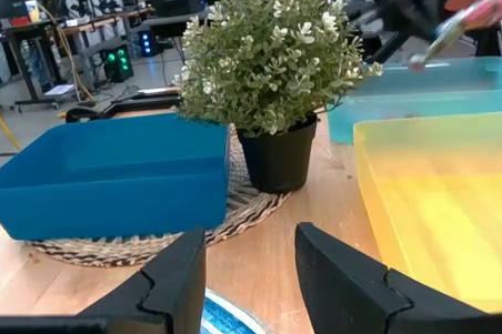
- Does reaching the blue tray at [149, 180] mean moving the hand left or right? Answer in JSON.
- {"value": "left"}
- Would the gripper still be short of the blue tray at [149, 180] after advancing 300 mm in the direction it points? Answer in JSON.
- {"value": false}
